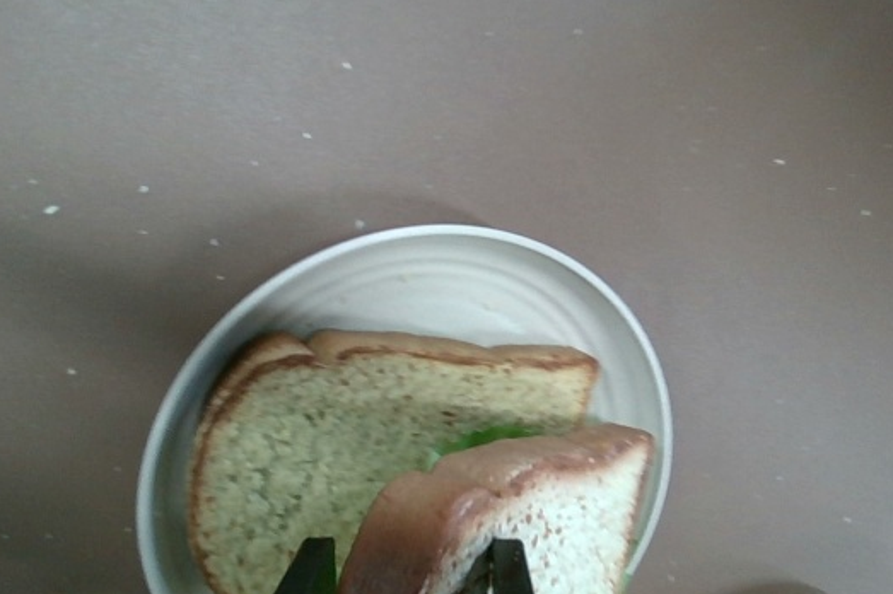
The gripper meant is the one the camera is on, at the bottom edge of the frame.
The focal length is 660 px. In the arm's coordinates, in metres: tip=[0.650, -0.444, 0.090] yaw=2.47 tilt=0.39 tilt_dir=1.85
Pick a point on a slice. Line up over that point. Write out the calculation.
Slice: at (309, 424)
Going straight down, the gripper lands at: (413, 575)
Gap right in the image ≈ -0.015 m
Gap up in the image ≈ 0.008 m
Image right, in the arm's axes = (cos(yaw), sin(yaw)) = (cos(2.47), sin(2.47)) = (-0.783, 0.622)
Image up, in the arm's axes = (-sin(yaw), cos(yaw)) = (-0.622, -0.783)
Move = gap right × image right + gap up × image up = -0.015 × (-0.783, 0.622) + 0.008 × (-0.622, -0.783) = (0.007, -0.016) m
Goal = tip + move = (0.650, -0.444) + (0.007, -0.016) = (0.657, -0.460) m
Length of the move = √(0.007² + (-0.016)²) = 0.017 m
Lined up to begin with (within 0.02 m)? 0.017 < 0.02, so yes
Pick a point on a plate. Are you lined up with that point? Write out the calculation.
Plate: at (489, 287)
Going straight down, the gripper lands at: (413, 575)
Gap right in the image ≈ 0.057 m
Gap up in the image ≈ 0.045 m
Image right, in the arm's axes = (cos(yaw), sin(yaw)) = (cos(2.47), sin(2.47)) = (-0.783, 0.622)
Image up, in the arm's axes = (-sin(yaw), cos(yaw)) = (-0.622, -0.783)
Move = gap right × image right + gap up × image up = 0.057 × (-0.783, 0.622) + 0.045 × (-0.622, -0.783) = (-0.073, 0.000) m
Goal = tip + move = (0.650, -0.444) + (-0.073, 0.000) = (0.577, -0.444) m
Length of the move = √((-0.073)² + 0.000²) = 0.073 m
Lined up (within 0.02 m)? 0.073 ≥ 0.02, so no
